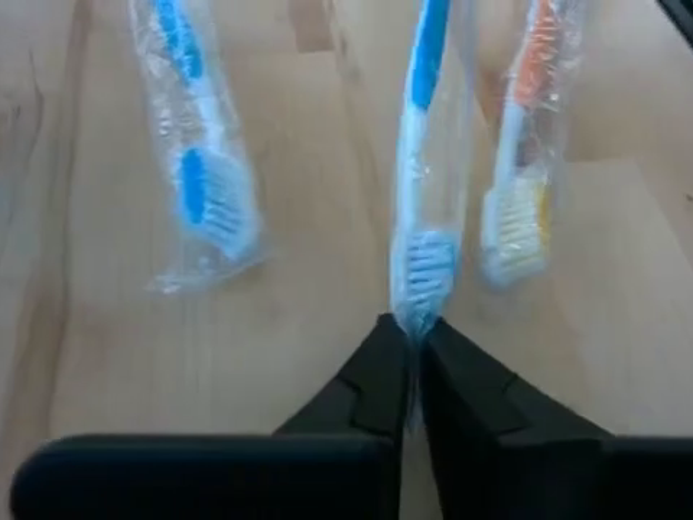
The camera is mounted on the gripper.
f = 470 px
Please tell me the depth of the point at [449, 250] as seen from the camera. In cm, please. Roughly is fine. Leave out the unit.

11

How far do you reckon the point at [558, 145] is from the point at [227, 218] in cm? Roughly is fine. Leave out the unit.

10

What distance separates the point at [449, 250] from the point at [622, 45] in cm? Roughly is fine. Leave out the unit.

13

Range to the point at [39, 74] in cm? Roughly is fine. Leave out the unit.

15

